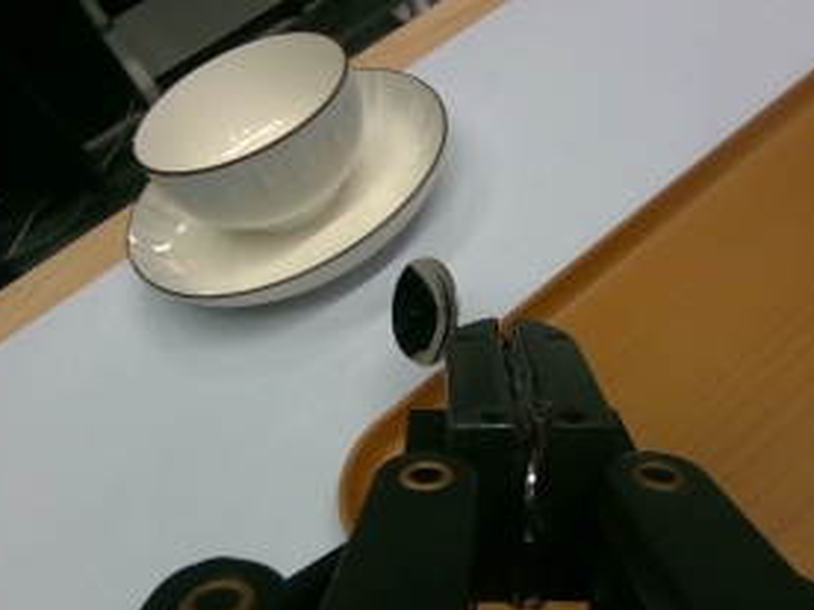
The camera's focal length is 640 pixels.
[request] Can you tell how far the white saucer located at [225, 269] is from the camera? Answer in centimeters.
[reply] about 33.2 cm
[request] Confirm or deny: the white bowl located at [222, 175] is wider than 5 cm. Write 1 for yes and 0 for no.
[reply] 1
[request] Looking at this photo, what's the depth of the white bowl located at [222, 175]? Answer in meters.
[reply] about 0.277 m
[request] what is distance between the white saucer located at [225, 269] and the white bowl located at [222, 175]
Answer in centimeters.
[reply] about 6.7 cm
